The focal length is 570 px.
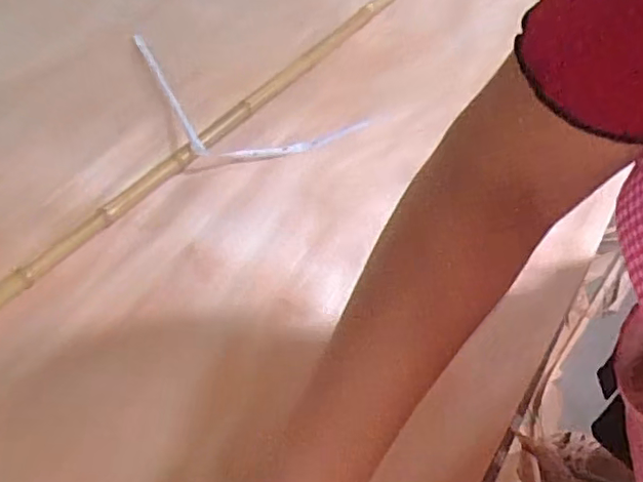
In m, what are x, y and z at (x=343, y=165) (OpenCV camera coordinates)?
(0.023, -0.079, 0.596)

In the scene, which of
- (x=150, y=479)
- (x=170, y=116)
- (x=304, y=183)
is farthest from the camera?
(x=170, y=116)

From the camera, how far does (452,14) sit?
769mm

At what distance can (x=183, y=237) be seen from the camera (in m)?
0.556

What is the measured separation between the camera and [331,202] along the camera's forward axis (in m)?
0.568

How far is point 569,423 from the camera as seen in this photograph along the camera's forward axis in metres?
1.201

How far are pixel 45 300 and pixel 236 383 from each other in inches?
7.68

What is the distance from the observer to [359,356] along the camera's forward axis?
0.333 meters

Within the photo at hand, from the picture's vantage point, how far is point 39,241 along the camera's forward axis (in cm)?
56.9

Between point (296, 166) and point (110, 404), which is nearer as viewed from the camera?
point (110, 404)

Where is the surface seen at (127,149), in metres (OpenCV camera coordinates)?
(-0.217, -0.103, 0.644)

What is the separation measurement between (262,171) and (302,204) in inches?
2.56

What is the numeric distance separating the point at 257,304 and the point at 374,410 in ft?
0.657

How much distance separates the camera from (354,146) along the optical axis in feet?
2.004

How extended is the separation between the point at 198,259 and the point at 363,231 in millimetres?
157

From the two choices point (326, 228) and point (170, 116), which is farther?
point (170, 116)

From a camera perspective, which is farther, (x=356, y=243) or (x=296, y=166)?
(x=296, y=166)

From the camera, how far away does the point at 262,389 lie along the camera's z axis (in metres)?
0.442

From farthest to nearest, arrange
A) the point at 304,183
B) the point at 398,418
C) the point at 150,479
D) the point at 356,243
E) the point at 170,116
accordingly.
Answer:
1. the point at 170,116
2. the point at 304,183
3. the point at 356,243
4. the point at 150,479
5. the point at 398,418

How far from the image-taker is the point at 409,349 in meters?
0.325

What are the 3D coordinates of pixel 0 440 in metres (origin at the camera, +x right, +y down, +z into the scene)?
(-0.244, 0.152, 0.438)

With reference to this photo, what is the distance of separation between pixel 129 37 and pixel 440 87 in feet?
1.434

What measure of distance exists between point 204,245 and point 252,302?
0.282 ft
